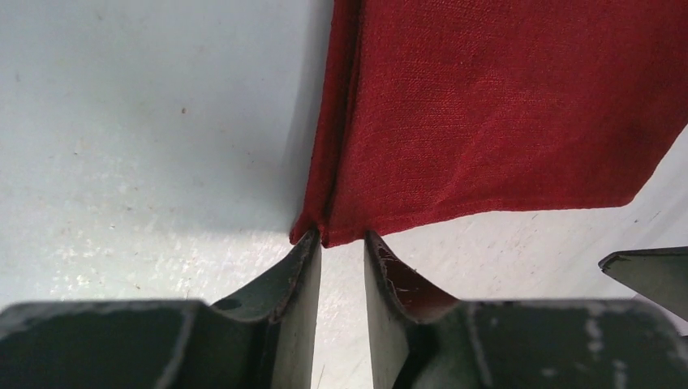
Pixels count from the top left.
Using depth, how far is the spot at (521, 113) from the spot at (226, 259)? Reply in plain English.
distance from the spot at (521, 113) to the spot at (226, 259) is roughly 149 millimeters
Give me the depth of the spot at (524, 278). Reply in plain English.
The depth of the spot at (524, 278) is 315 millimeters.
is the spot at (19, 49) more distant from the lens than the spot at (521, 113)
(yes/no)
no
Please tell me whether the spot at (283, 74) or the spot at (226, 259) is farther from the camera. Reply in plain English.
Of the spot at (283, 74) and the spot at (226, 259), the one with the larger depth is the spot at (226, 259).
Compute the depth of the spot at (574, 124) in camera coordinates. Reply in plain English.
The distance from the camera to the spot at (574, 124) comes out to 189 millimeters.
